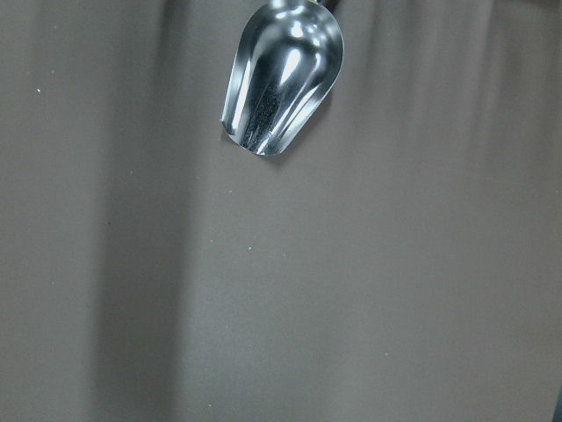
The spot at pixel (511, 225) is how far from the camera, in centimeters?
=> 43.8 cm
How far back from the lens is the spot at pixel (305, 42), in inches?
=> 14.9 in
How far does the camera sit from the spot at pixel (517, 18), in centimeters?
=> 41.8 cm
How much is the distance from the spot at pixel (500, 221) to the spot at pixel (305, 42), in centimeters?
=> 27.8 cm
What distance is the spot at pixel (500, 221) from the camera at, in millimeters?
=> 437 mm
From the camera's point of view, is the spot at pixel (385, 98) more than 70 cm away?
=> No
